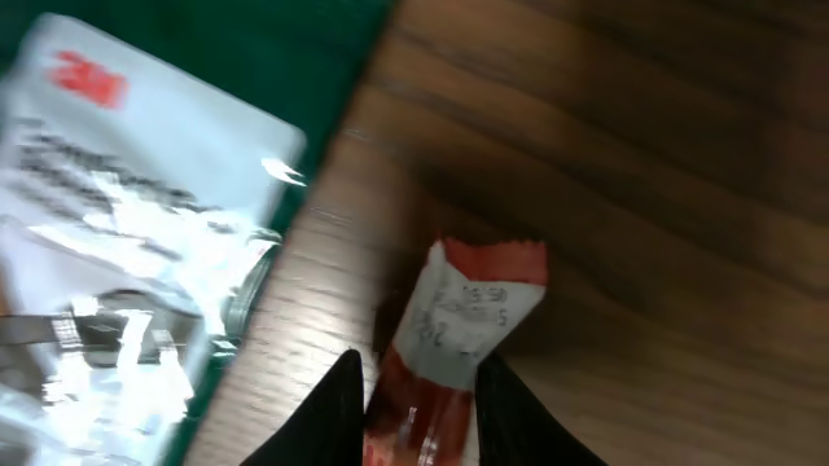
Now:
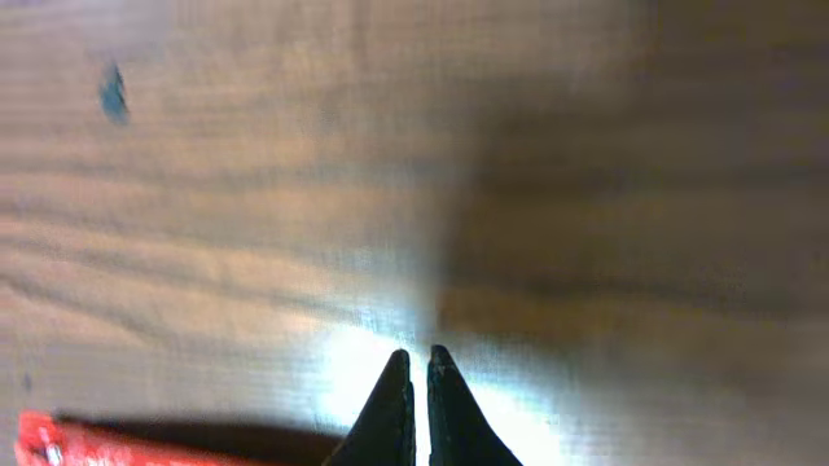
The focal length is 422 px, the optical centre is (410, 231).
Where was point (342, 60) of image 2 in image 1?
out of view
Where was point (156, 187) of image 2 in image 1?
[730, 103]
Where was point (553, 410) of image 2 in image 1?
out of view
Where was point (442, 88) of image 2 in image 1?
out of view
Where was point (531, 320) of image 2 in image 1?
out of view
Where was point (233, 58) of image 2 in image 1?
out of view
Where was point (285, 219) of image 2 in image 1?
out of view
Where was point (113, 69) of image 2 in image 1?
out of view
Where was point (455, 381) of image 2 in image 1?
on the gripper
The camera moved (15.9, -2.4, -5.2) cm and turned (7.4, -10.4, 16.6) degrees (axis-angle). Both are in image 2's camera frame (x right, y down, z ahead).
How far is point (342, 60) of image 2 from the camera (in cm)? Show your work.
Match in image 1: out of view, so can't triangulate
Depth by eye ≈ 11.8 cm
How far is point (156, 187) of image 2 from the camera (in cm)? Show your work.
Match in image 1: (730, 103)
Lens distortion: small
Without the rotation = (730, 103) rotated by (-7.4, 10.4, -16.6) degrees = (798, 38)
Disparity in x = 798 - 156 = 642 px
Pixels from centre = 798 - 410 = 388 px
Depth = (focal length * move right - pixels from centre * move ahead) / disparity = (422 * 15.9 - 388 * (-5.2)) / 642 = (6709.8 - (-2017.6)) / 642 = 8727.4 / 642 = 13.6 cm
